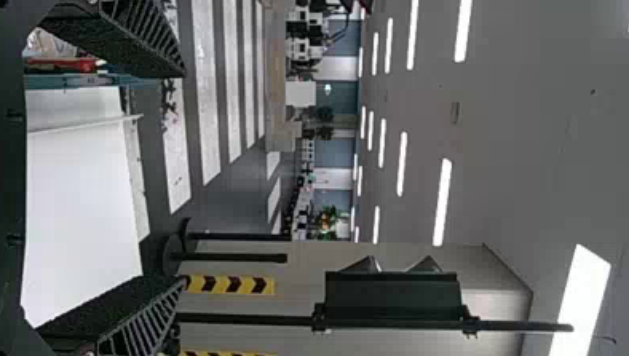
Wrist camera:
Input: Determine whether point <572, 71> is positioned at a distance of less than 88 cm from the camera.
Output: No
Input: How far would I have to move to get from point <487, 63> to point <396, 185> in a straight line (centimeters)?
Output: 392
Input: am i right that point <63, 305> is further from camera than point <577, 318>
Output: No
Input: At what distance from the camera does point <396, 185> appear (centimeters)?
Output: 705
